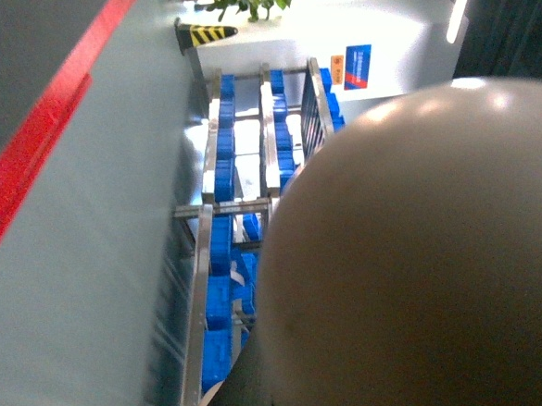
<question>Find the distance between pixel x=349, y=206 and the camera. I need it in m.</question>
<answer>0.067 meters</answer>
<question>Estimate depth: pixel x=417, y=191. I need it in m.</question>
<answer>0.064 meters</answer>
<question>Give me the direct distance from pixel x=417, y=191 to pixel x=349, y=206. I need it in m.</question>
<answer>0.012 meters</answer>
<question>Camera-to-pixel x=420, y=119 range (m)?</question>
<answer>0.071 meters</answer>
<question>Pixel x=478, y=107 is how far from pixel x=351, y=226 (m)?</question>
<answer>0.033 meters</answer>
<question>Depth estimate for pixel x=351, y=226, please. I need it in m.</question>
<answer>0.066 meters</answer>
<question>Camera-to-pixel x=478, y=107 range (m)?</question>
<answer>0.068 meters</answer>
